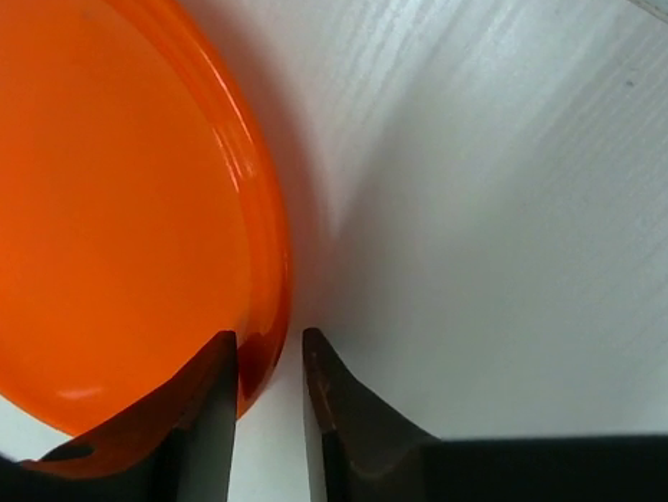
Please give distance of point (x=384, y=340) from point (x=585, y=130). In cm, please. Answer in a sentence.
From point (x=384, y=340) to point (x=585, y=130) it is 6.6 cm.
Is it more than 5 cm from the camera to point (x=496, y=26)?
yes
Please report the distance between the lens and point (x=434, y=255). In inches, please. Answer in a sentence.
From the lens, point (x=434, y=255) is about 5.1 in away.
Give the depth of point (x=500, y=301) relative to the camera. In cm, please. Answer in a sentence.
Point (x=500, y=301) is at a depth of 12.9 cm.
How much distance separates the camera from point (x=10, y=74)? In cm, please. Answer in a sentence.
Measured from the camera, point (x=10, y=74) is 14.1 cm away.
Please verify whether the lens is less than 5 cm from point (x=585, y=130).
no
